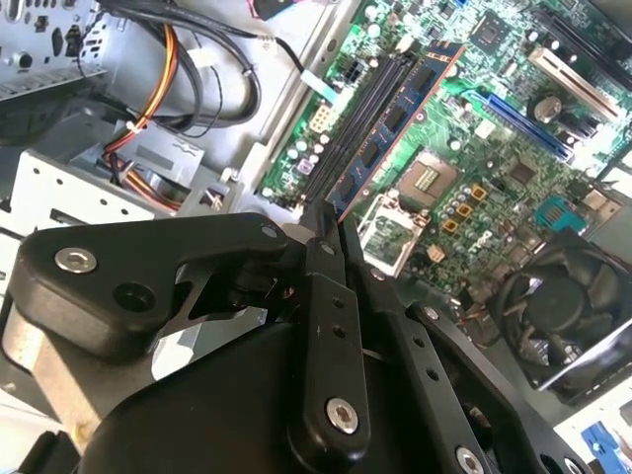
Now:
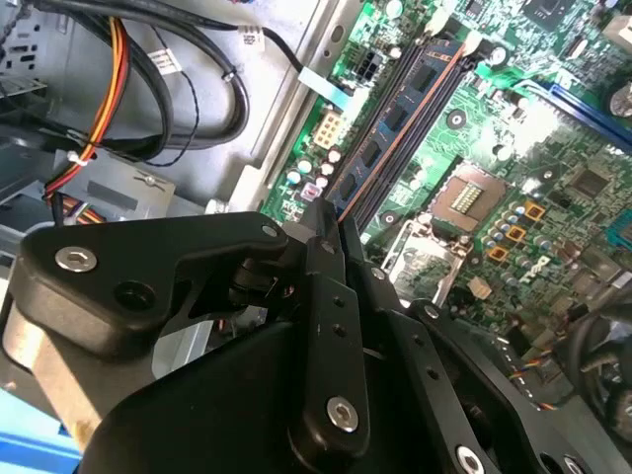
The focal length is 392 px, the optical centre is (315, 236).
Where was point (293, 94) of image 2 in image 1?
[296, 89]
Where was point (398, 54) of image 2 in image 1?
[376, 64]
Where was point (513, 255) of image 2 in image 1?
[463, 228]
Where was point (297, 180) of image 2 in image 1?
[295, 156]
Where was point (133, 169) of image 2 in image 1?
[173, 138]
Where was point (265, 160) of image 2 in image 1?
[270, 139]
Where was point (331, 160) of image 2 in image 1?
[322, 142]
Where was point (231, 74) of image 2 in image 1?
[249, 71]
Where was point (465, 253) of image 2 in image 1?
[424, 223]
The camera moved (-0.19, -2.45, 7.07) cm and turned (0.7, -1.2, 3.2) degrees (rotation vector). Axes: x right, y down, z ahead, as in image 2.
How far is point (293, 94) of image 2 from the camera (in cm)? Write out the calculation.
Same point in image 1: (296, 89)
Lens distortion: small
Without the rotation = (296, 89) rotated by (-0.7, 1.2, -3.2) degrees = (296, 96)
Shift in x = 296 − 293 = 3 px, too small to triangulate
Estimated depth ≈ 23.5 cm
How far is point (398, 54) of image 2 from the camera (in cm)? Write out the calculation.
Same point in image 1: (376, 64)
Lens distortion: small
Without the rotation = (376, 64) rotated by (-0.7, 1.2, -3.2) degrees = (375, 66)
Shift in x = 375 − 398 = -23 px
Pixels from centre = 375 − 315 = 60 px
Depth = (focal length × move right − pixels from centre × move ahead) / shift = (392 × (-0.19) − 60 × 7.07) / (-23) = (-74.48 − 424.2) / (-23) = -498.68 / (-23) = 21.7 cm
